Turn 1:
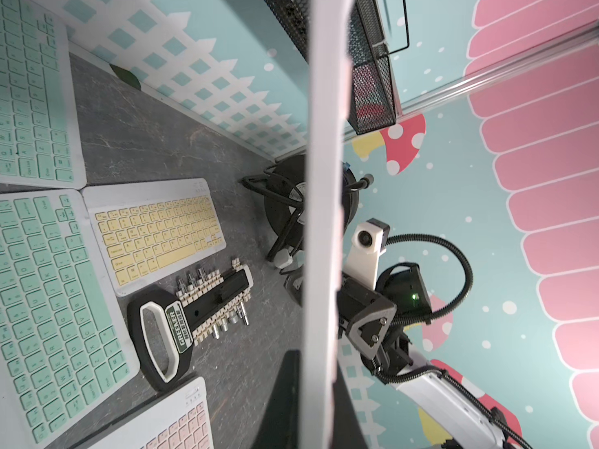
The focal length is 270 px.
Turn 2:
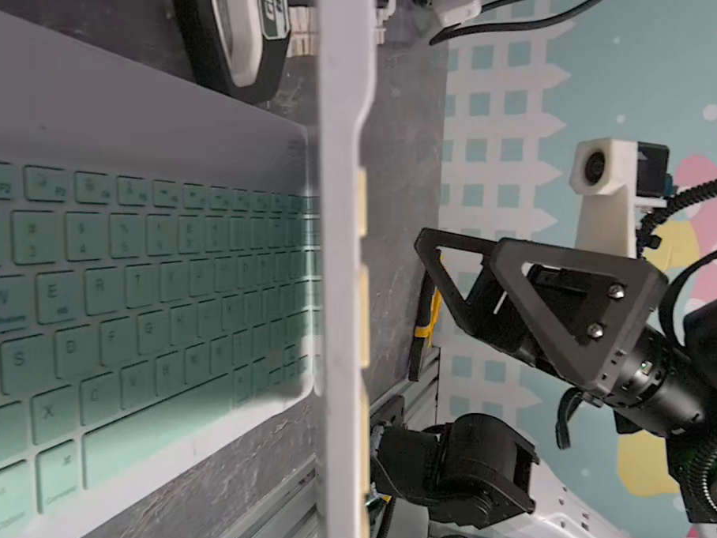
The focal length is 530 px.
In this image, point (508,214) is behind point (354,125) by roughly 68.8 centimeters.
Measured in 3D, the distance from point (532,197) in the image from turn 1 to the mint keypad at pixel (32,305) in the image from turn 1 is 97.9 centimeters.
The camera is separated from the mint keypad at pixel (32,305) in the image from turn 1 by 30.6 centimeters.
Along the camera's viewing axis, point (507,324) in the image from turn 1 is 69.6 centimeters out.
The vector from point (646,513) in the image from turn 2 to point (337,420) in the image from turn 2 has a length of 82.4 centimeters.
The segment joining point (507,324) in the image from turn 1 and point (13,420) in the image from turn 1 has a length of 91.2 centimeters.
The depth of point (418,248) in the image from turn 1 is 80.0 centimeters.
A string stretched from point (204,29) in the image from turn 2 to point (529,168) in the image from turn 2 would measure 59.6 centimeters.
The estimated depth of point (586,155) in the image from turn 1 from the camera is 64.5 centimeters.
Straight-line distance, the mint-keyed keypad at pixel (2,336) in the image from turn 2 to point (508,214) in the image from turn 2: 69.5 centimeters.
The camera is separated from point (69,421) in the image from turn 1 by 31.2 centimeters.
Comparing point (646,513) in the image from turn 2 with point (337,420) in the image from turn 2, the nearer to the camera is point (337,420) in the image from turn 2.
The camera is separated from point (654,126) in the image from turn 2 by 67.7 centimeters.
